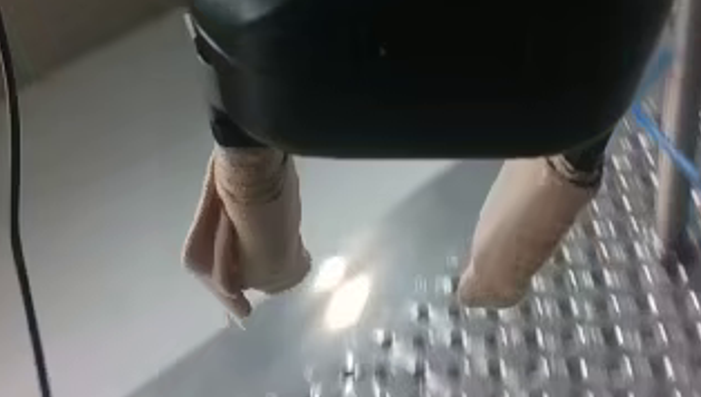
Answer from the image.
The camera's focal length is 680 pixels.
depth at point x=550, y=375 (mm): 247
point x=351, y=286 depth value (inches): 11.9
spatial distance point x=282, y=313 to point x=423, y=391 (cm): 7.6
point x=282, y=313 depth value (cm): 29.9
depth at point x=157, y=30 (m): 2.277
